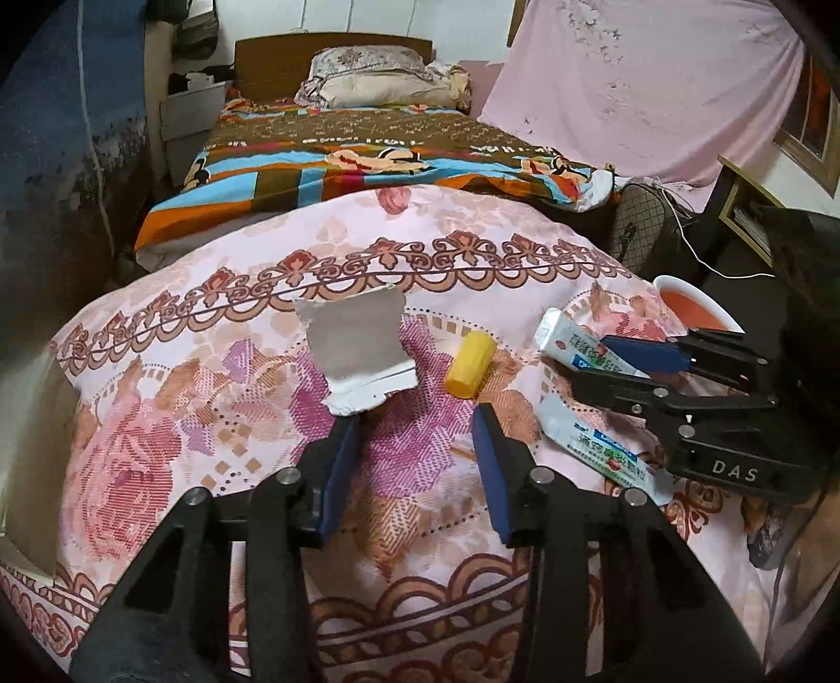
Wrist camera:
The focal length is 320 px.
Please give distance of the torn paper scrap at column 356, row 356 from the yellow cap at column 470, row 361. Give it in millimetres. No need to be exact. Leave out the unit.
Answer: 48
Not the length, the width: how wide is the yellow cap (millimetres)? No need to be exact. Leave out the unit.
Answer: 14
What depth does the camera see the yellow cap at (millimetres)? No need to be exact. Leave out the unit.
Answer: 135
